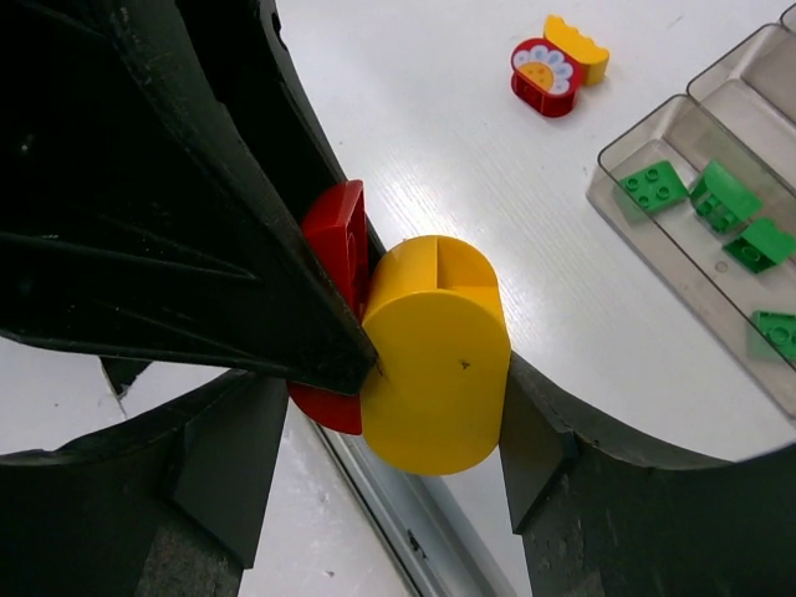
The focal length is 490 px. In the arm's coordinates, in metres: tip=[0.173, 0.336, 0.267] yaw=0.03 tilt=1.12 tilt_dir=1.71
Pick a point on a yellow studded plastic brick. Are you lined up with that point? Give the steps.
Yellow studded plastic brick: pixel (435, 323)
Where the gripper would land if lowered straight down: (389, 357)
Error right in the picture ≈ 0.019 m
Error up in the picture ≈ 0.004 m
Picture right, in the arm's axes = (cos(yaw), sin(yaw)) = (cos(0.03), sin(0.03)) = (1.000, 0.030)
Picture up, in the arm's axes = (-sin(yaw), cos(yaw)) = (-0.030, 1.000)
Move = error right × picture right + error up × picture up = 0.019 × (1.000, 0.030) + 0.004 × (-0.030, 1.000) = (0.019, 0.005) m
Goal = tip + move = (0.173, 0.336) + (0.019, 0.005) = (0.192, 0.341) m
Length of the move = √(0.019² + 0.005²) = 0.01965 m
Lined up (within 0.02 m)? 0.01965 < 0.02, so yes
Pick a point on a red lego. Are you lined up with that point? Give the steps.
Red lego: pixel (549, 77)
Where the gripper would land if lowered straight down: (389, 357)
Error right in the picture ≈ 0.072 m
Error up in the picture ≈ 0.243 m
Picture right, in the arm's axes = (cos(yaw), sin(yaw)) = (cos(0.03), sin(0.03)) = (1.000, 0.030)
Picture up, in the arm's axes = (-sin(yaw), cos(yaw)) = (-0.030, 1.000)
Move = error right × picture right + error up × picture up = 0.072 × (1.000, 0.030) + 0.243 × (-0.030, 1.000) = (0.065, 0.245) m
Goal = tip + move = (0.173, 0.336) + (0.065, 0.245) = (0.238, 0.581) m
Length of the move = √(0.065² + 0.245²) = 0.253 m
Lined up (within 0.02 m)? 0.253 ≥ 0.02, so no
